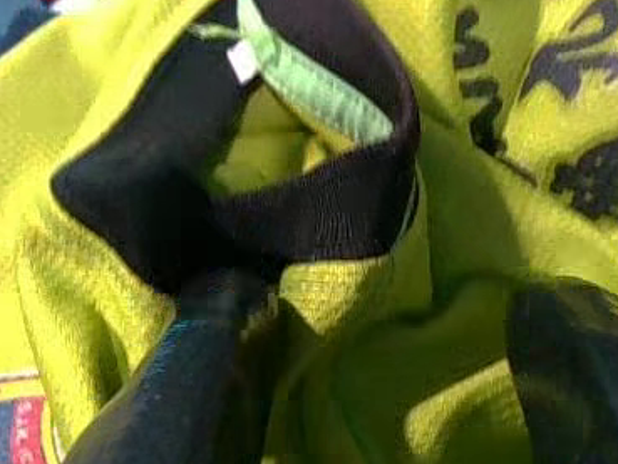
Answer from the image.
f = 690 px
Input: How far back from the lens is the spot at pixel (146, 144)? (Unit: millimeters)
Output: 105 mm
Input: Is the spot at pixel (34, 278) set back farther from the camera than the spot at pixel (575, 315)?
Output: yes
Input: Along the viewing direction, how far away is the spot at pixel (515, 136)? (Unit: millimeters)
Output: 114 mm
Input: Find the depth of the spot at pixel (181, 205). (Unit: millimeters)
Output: 101 mm
